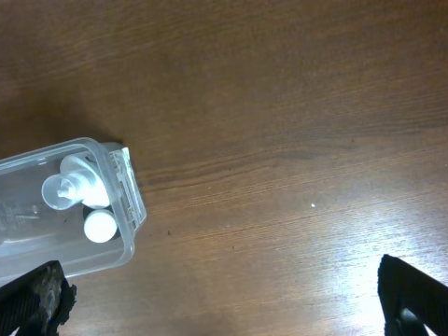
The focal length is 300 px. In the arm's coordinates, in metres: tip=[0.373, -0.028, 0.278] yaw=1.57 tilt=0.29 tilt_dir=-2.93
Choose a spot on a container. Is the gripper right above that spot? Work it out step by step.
Container: at (17, 233)
Going straight down, the gripper lands at: (225, 161)
Gap right in the image ≈ -0.287 m
Gap up in the image ≈ -0.107 m
Image right, in the arm's axes = (cos(yaw), sin(yaw)) = (cos(1.57), sin(1.57)) = (0.001, 1.000)
Image up, in the arm's axes = (-sin(yaw), cos(yaw)) = (-1.000, 0.001)
Move = gap right × image right + gap up × image up = -0.287 × (0.001, 1.000) + (-0.107) × (-1.000, 0.001) = (0.107, -0.287) m
Goal = tip + move = (0.373, -0.028) + (0.107, -0.287) = (0.480, -0.315) m
Distance to move = √(0.107² + (-0.287)²) = 0.306 m
Lined up (within 0.02 m)? 0.306 ≥ 0.02, so no
